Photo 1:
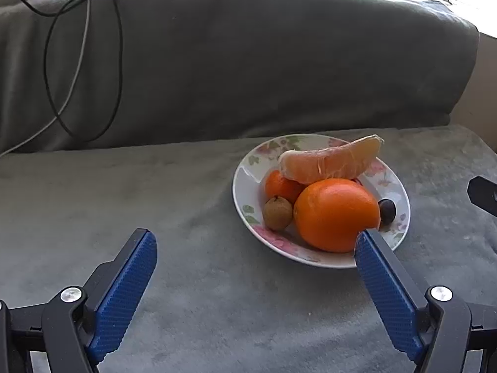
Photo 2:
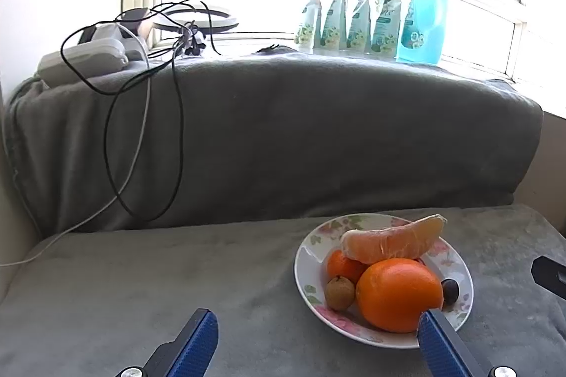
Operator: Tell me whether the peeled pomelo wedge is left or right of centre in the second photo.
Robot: Right
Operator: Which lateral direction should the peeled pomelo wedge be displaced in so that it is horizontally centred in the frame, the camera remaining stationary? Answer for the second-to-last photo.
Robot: Left
